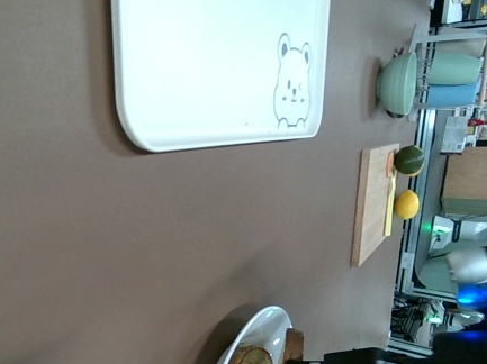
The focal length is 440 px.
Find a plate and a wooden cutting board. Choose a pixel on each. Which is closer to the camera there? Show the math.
Plate: pixel (264, 330), depth ~ 48.5 cm
Wooden cutting board: pixel (371, 203), depth ~ 90.6 cm
Depths: 48.5 < 90.6
Closer: plate
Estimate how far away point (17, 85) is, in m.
0.216
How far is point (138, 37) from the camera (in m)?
0.276
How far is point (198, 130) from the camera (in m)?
0.349
